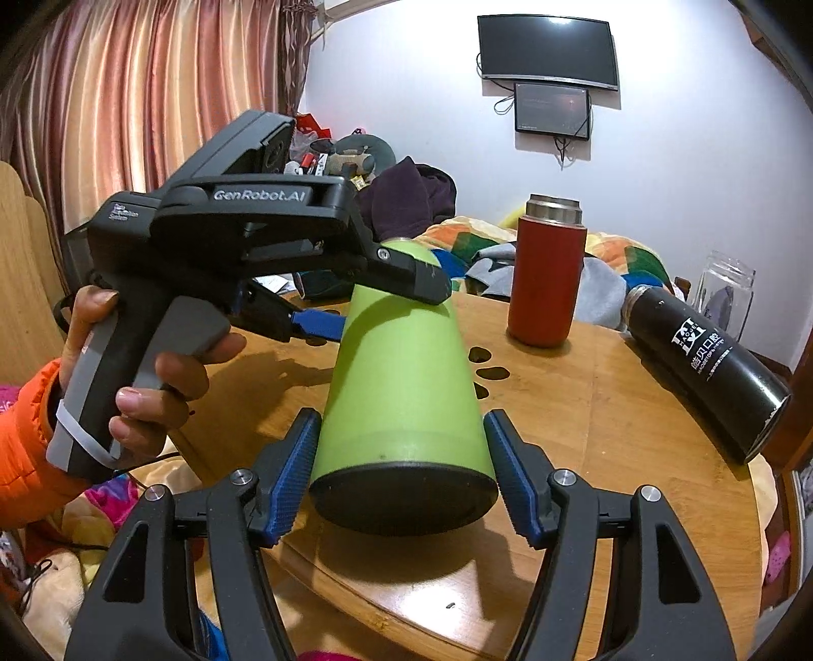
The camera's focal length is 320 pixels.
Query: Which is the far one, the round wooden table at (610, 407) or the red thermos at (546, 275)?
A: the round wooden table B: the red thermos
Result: B
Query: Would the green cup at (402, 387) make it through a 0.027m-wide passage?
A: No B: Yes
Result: A
